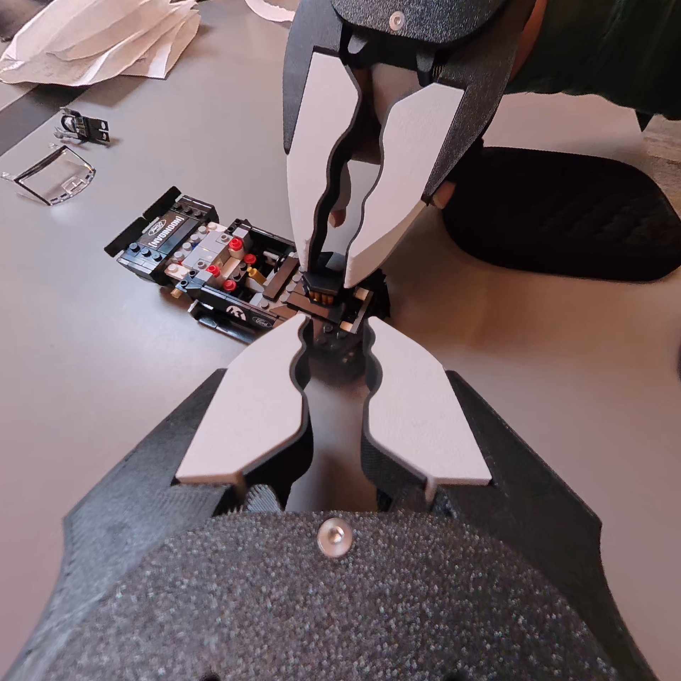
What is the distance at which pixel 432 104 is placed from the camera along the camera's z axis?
11.6cm

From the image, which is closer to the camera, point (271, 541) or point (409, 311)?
point (271, 541)

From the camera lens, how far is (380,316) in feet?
0.59

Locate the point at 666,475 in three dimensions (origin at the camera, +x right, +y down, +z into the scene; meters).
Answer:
(0.180, 0.075, 0.158)

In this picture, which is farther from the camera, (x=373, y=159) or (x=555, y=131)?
(x=555, y=131)

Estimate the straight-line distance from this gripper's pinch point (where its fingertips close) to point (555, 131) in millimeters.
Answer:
349

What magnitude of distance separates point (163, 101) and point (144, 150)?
8.1 centimetres

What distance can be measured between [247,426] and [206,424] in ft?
0.04

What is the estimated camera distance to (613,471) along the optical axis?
0.16 meters

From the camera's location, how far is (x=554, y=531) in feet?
0.18

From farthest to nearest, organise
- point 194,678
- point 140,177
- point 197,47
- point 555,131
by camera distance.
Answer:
point 197,47, point 555,131, point 140,177, point 194,678

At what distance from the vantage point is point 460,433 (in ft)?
0.24

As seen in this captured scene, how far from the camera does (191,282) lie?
0.17 meters

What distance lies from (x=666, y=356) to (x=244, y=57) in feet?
1.64

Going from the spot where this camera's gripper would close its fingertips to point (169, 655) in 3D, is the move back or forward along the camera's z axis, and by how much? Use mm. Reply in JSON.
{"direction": "back", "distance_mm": 106}

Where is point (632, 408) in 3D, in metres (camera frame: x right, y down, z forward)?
(0.178, 0.041, 0.174)

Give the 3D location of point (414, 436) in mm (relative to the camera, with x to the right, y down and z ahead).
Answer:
(18, 24, 72)

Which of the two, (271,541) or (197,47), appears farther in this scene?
(197,47)

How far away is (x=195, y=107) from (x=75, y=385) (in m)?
0.29

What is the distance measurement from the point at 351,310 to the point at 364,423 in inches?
3.82

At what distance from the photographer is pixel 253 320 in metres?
0.17

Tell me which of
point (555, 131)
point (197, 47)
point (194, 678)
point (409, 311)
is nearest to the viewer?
point (194, 678)

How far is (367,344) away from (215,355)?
10.6 centimetres

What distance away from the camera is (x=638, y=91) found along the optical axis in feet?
0.61

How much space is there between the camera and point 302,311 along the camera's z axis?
160 millimetres

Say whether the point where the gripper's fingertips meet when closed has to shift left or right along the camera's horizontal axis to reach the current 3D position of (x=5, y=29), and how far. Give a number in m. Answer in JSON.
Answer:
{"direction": "left", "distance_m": 0.368}

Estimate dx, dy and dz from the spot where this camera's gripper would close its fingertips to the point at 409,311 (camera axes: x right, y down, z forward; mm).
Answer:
(48, -10, 53)
